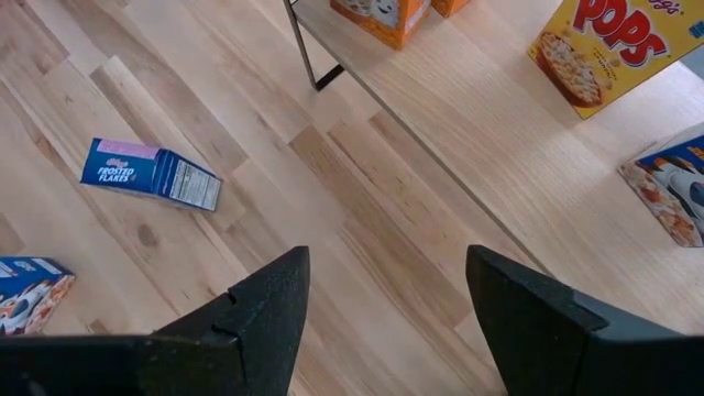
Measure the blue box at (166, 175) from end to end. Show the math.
True size ≈ 13.1 cm
Edges: (86, 158), (219, 186)
Apparent size = √((219 − 86)² + (186 − 158)²) = 136 px
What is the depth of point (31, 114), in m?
0.452
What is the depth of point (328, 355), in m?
0.394
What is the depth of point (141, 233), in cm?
42.3
